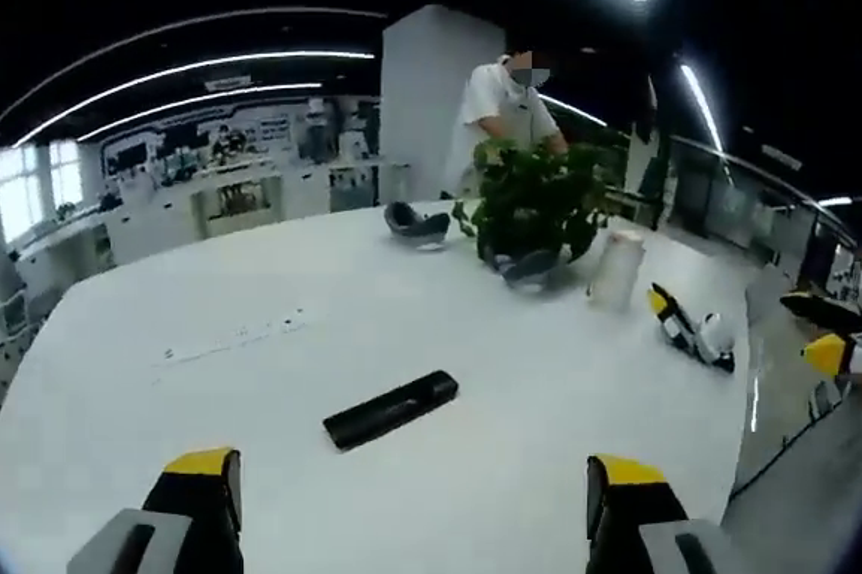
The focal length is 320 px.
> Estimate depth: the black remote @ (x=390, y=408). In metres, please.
Roughly 0.301 m.
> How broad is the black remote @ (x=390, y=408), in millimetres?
Around 37 mm, I'd say.
